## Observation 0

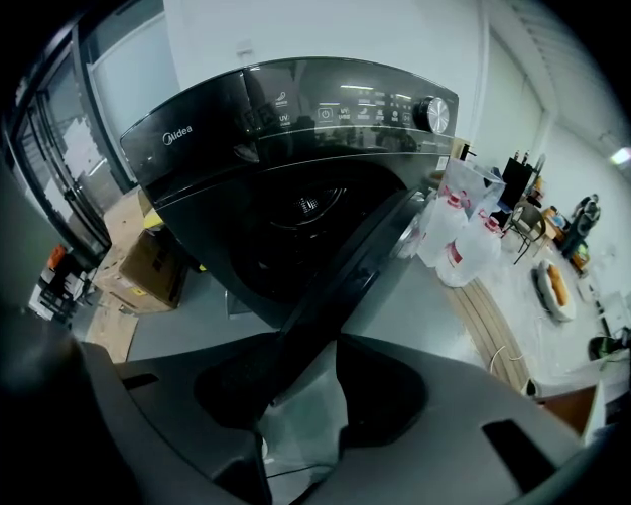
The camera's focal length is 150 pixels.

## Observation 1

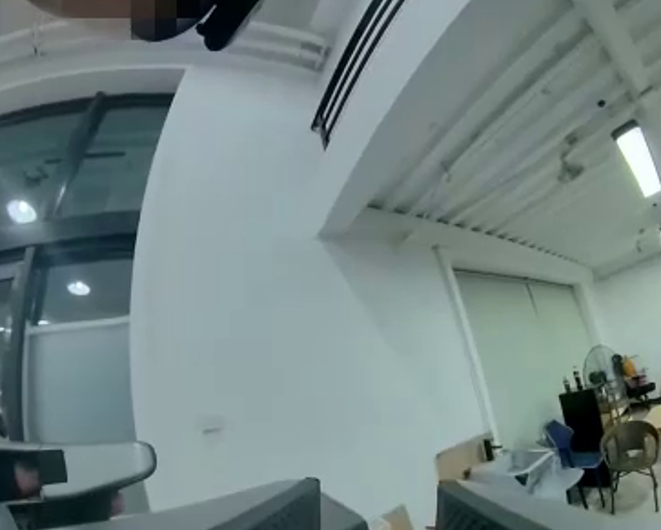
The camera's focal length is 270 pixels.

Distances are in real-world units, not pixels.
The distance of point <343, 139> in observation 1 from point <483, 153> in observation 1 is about 93.3 cm.
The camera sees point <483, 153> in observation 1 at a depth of 169.9 cm.
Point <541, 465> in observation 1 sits 102.1 cm from the camera.
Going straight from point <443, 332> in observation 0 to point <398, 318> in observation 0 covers 30.9 cm.
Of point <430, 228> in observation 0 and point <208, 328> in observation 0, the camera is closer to point <208, 328> in observation 0.
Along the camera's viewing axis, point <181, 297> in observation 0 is 72.8 cm out.
